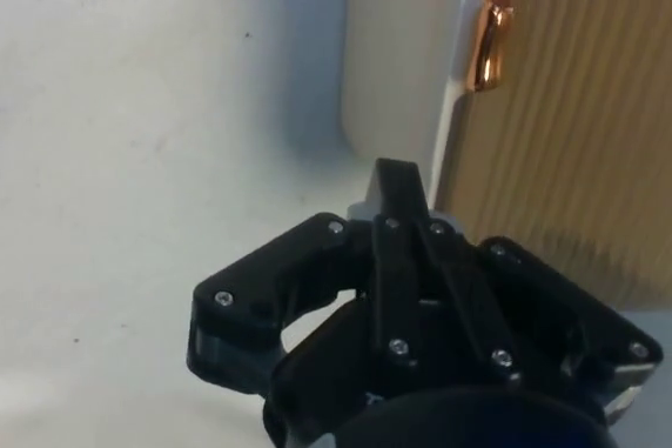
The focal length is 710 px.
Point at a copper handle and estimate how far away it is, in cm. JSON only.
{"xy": [479, 71], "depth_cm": 34.4}
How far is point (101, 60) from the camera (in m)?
0.409
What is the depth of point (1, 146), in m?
0.414
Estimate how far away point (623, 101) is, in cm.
33.7
